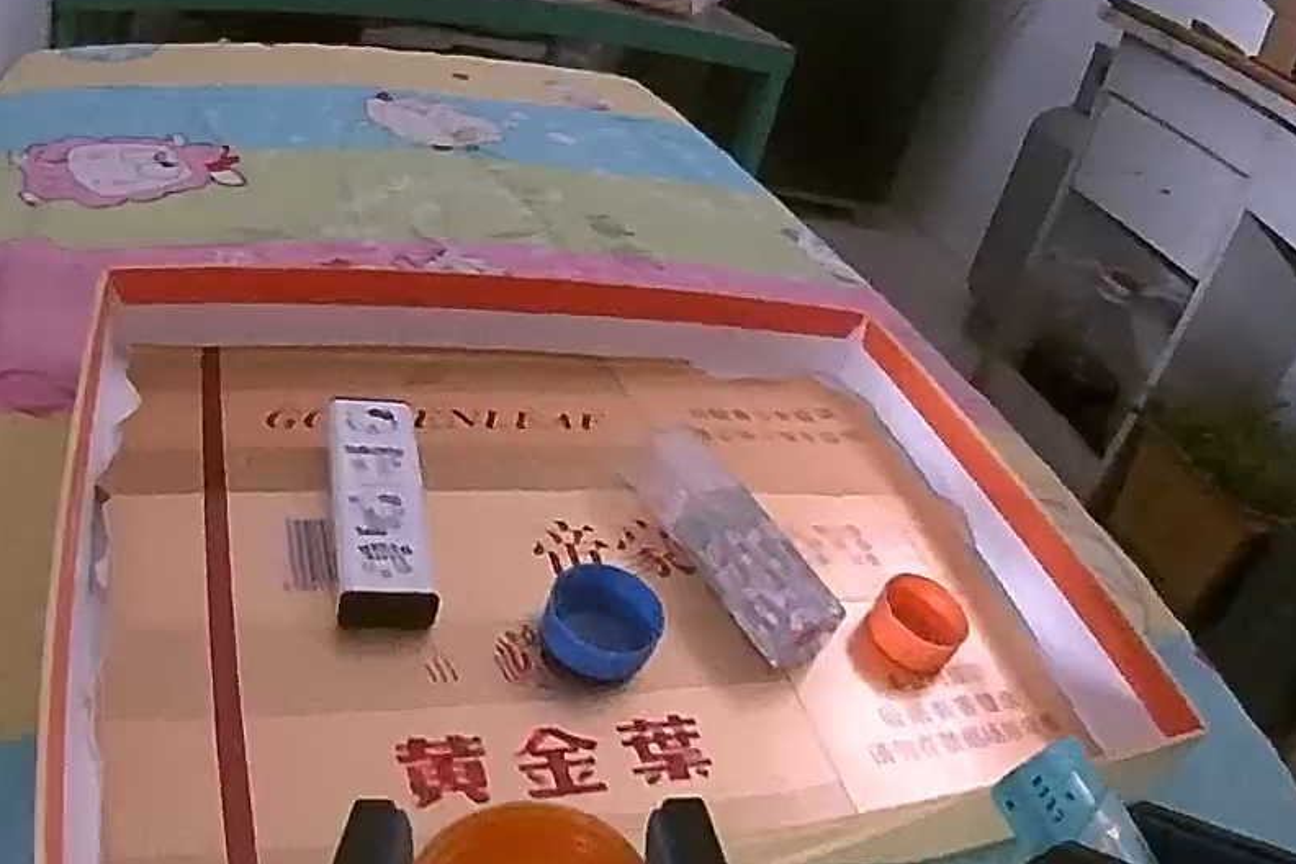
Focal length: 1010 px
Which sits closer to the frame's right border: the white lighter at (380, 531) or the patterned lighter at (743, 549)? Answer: The patterned lighter.
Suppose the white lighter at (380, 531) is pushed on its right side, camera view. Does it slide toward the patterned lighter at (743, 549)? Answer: No.
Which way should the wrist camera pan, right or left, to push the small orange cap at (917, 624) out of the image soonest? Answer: Left.
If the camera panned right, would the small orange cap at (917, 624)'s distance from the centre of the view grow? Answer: No.
